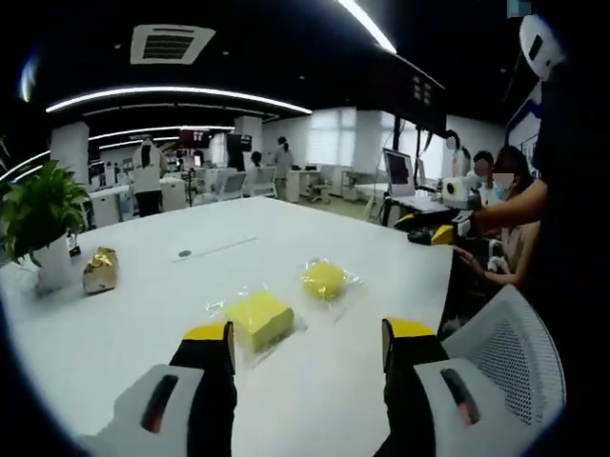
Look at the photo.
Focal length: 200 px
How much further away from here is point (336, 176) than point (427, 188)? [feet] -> Approximately 11.5 feet
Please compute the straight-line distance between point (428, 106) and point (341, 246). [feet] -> Approximately 2.9 feet
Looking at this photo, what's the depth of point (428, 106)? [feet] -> Approximately 2.5 feet
